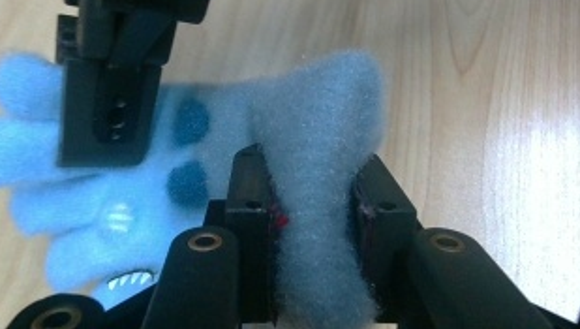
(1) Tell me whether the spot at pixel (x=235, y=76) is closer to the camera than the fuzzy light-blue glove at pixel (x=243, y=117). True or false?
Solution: false
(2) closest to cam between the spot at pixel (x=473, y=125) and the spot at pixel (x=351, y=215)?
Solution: spot at pixel (x=351, y=215)
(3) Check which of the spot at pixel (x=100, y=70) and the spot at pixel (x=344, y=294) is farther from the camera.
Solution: spot at pixel (x=100, y=70)
